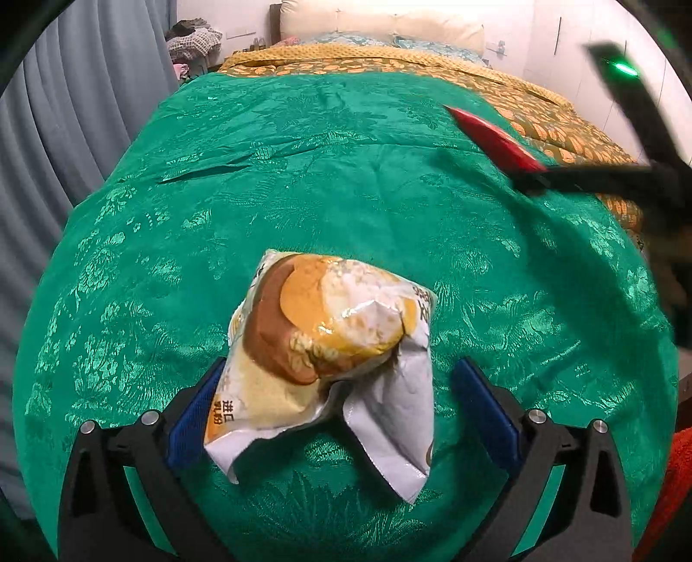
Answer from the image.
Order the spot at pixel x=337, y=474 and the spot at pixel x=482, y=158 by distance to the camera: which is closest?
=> the spot at pixel x=337, y=474
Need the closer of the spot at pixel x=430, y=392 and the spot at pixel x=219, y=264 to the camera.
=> the spot at pixel x=430, y=392
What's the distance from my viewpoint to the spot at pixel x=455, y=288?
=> 5.3 inches
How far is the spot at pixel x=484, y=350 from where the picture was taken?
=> 4.5 inches
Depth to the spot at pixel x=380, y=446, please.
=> 2.8 inches
